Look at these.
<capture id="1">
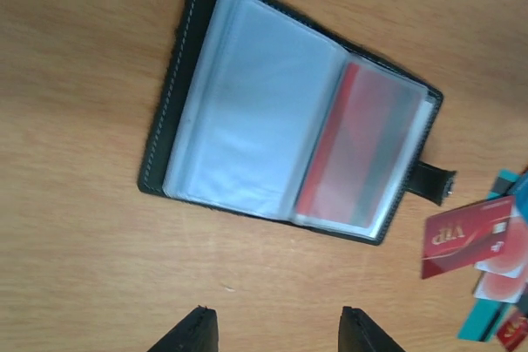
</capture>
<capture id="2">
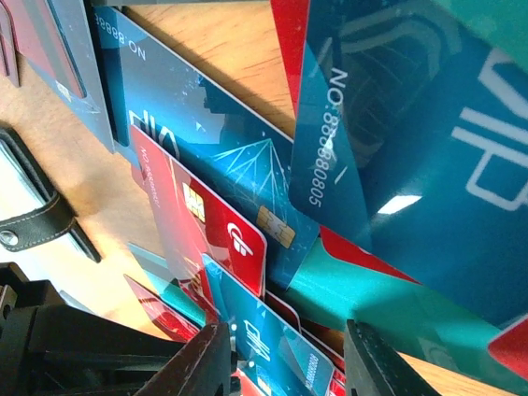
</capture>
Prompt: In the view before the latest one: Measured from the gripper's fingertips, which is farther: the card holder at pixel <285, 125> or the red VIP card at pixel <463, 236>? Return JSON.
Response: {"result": "red VIP card"}

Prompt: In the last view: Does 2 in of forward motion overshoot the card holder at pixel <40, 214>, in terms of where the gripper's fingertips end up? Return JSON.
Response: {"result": false}

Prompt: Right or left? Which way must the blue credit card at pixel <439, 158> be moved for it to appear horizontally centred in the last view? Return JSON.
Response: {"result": "left"}

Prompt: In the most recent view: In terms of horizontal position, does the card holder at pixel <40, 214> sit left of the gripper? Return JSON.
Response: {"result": true}

